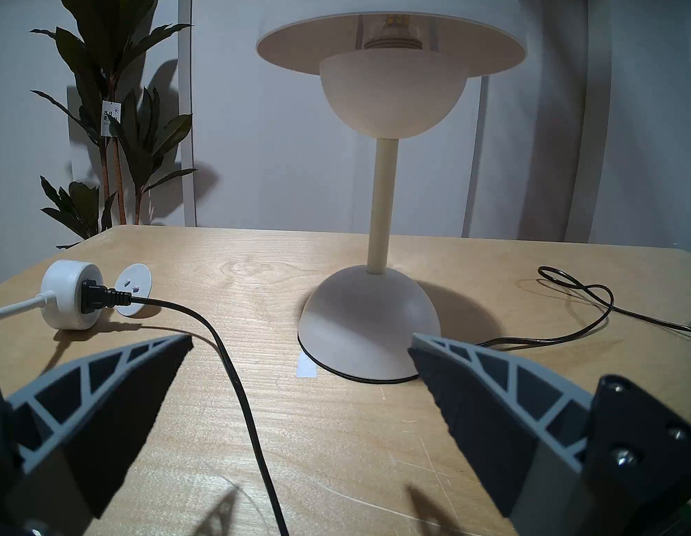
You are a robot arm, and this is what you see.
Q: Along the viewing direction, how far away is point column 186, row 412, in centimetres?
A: 20.2 cm.
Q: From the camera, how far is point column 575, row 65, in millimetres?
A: 1726 mm.
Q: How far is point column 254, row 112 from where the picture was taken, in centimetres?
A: 148.8 cm.
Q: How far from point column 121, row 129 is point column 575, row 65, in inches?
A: 92.7 in.
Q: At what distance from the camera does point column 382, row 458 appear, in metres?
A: 0.187 m.
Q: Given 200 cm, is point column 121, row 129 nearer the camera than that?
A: Yes.
